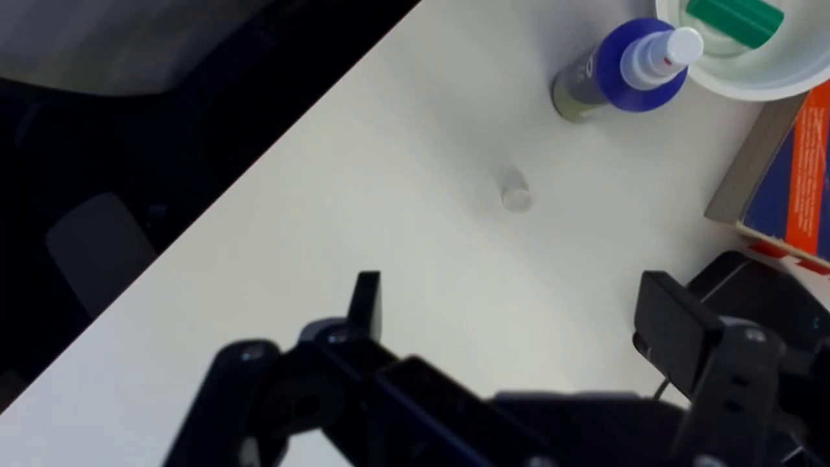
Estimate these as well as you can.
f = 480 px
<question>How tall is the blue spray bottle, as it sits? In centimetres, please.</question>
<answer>The blue spray bottle rises 19.1cm from the table.</answer>
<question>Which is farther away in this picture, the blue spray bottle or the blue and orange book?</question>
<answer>Looking at the blue spray bottle and the blue and orange book, the one further back is the blue and orange book.</answer>
